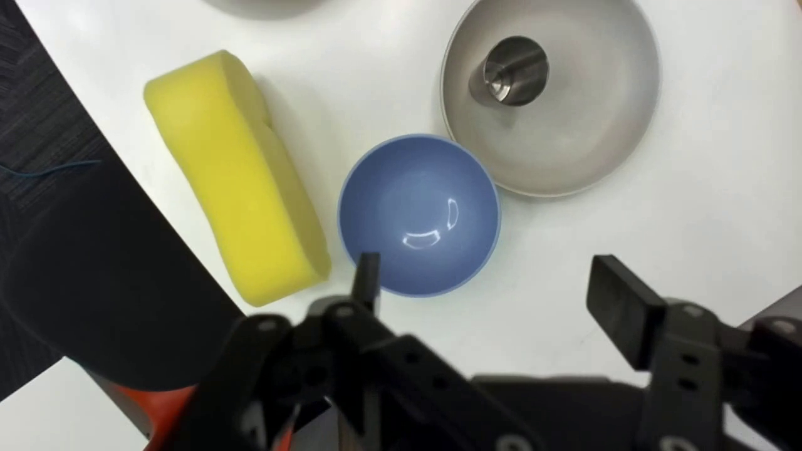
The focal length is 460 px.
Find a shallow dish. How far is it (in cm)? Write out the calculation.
Pixel: (582, 125)
Edges: (442, 98), (657, 98)
Size in pixels = 657 - 442 = 215 px
Physical size: about 22.2 cm
Distance from the camera = focal length * physical size / size in pixels = 460 * 22.2 / 215 = 47.5 cm
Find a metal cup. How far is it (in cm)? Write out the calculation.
Pixel: (519, 70)
Edges: (486, 55), (537, 97)
Size in pixels = sqrt((537 - 486)^2 + (97 - 55)^2) = 66 px
Physical size: about 6.1 cm
Distance from the camera = focal length * physical size / size in pixels = 460 * 6.1 / 66 = 42.5 cm
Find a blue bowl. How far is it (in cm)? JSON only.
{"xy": [420, 207], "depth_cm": 48.7}
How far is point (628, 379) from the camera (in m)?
0.565
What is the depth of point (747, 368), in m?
0.112
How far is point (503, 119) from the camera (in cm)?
49.7
